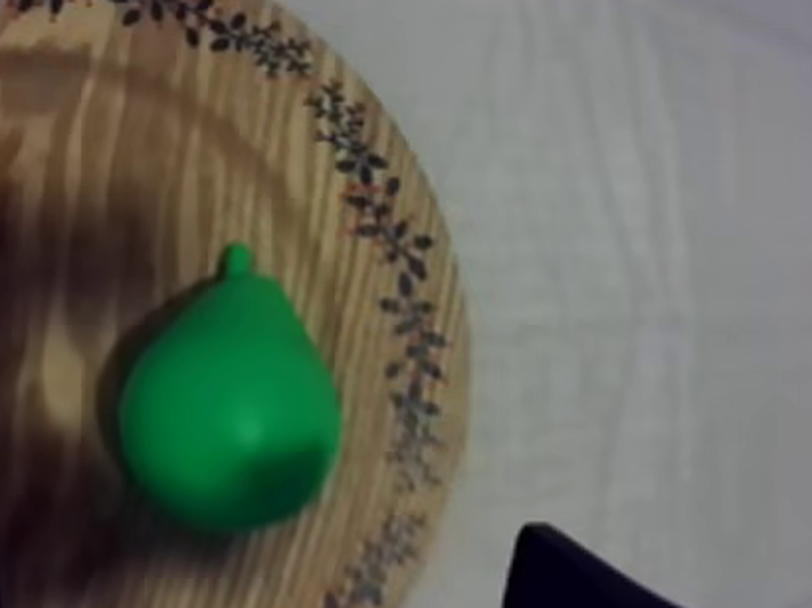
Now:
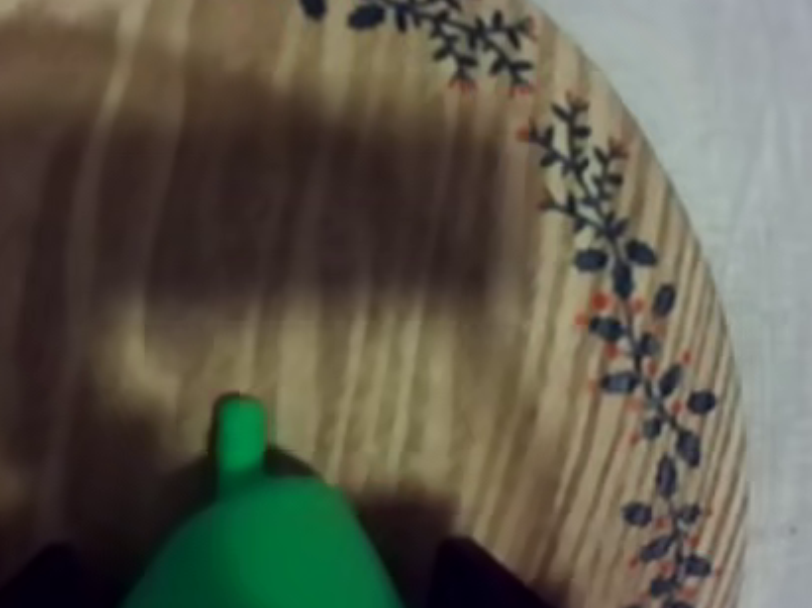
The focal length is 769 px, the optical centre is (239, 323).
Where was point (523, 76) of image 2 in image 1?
[305, 71]
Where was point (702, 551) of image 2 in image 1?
[437, 329]
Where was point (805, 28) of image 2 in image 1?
[508, 30]
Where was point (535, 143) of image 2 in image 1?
[312, 106]
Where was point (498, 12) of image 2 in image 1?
[291, 39]
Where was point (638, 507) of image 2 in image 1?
[389, 302]
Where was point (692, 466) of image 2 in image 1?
[421, 279]
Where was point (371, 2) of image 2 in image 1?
[222, 37]
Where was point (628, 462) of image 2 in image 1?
[379, 275]
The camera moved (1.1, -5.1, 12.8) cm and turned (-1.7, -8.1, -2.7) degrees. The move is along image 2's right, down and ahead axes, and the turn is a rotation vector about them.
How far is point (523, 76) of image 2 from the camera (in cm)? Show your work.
In image 1: (305, 71)
Lens distortion: too large to triangulate
Depth ≈ 14.1 cm
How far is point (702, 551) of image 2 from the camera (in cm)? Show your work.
In image 1: (437, 329)
Lens distortion: too large to triangulate
Depth ≈ 14.1 cm
